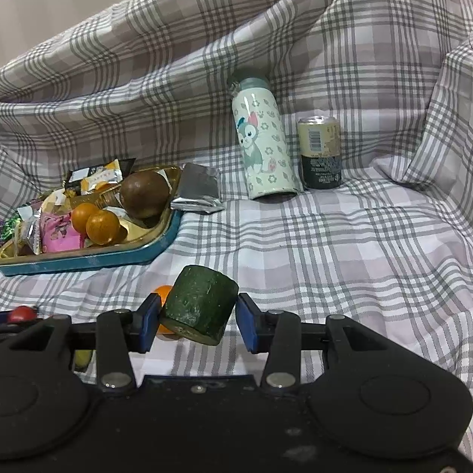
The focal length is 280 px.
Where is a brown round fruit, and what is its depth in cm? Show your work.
Pixel: (143, 191)
Edges: (120, 200), (169, 188)
Apparent span = sqrt((169 - 120)^2 + (200 - 188)^2) = 50 px
True span: about 6.2 cm
Depth = focal length * true span / apparent span = 280 * 6.2 / 50 = 34.7 cm
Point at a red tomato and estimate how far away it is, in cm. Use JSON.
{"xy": [22, 314], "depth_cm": 21.2}
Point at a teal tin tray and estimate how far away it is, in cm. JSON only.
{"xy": [146, 242], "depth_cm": 29.6}
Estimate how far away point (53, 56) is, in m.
0.33
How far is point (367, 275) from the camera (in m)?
0.22
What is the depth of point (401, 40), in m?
0.22
